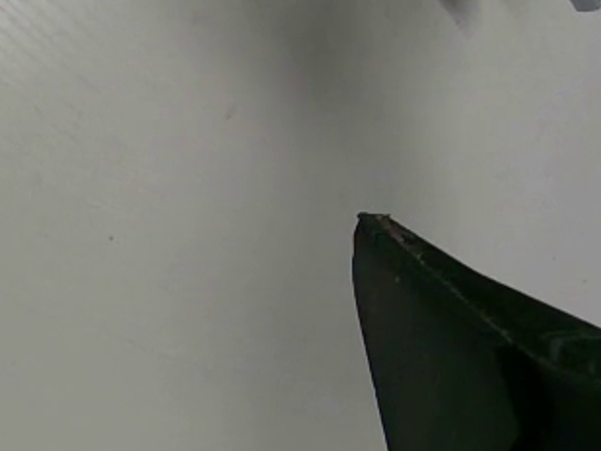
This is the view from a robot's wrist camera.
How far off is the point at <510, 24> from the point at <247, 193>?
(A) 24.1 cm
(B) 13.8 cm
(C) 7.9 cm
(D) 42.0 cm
A

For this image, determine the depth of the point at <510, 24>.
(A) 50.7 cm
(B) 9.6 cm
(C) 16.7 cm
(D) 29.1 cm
A

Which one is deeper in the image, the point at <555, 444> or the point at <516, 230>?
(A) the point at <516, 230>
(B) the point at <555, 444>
A

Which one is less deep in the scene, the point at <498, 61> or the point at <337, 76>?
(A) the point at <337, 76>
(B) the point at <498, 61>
A

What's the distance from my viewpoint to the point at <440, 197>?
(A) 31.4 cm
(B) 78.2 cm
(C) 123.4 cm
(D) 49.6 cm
D

